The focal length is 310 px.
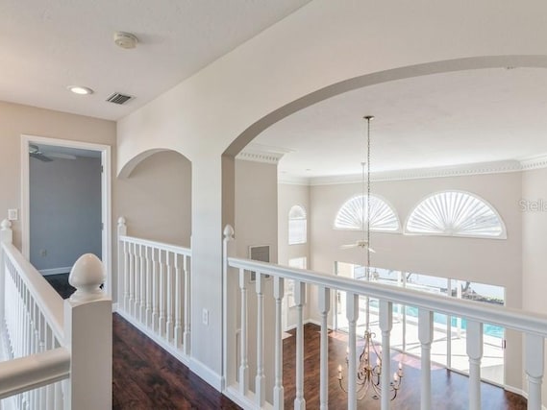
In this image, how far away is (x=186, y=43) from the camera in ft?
6.99

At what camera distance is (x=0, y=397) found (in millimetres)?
753

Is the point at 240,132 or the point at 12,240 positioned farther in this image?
the point at 12,240

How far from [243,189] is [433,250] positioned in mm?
4563

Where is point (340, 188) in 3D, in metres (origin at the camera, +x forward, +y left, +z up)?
(8.79, -1.89, 0.46)

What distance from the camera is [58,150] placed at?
18.0 feet

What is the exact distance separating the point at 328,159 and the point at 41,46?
4.87 m

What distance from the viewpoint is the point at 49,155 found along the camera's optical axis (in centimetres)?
443

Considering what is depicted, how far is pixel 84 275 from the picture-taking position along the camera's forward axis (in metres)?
0.86

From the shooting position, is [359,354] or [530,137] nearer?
[530,137]

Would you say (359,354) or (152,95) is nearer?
(152,95)

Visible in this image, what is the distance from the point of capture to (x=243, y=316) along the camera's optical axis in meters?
2.06

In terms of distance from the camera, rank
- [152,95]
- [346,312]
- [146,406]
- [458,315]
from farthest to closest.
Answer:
[152,95] → [146,406] → [346,312] → [458,315]

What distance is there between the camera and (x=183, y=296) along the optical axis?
4225 mm

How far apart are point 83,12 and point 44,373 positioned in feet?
6.26

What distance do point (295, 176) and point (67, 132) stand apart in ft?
20.1

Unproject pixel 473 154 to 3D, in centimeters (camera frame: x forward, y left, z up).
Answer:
(540, -347, 88)

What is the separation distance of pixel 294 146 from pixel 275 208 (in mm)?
1254

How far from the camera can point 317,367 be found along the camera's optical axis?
6.92 metres

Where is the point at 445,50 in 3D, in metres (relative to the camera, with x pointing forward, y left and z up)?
(1.24, -0.69, 0.62)

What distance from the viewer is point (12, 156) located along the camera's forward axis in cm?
339

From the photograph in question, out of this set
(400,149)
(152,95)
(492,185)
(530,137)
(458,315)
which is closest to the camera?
(458,315)

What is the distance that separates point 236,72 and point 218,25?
0.33 meters
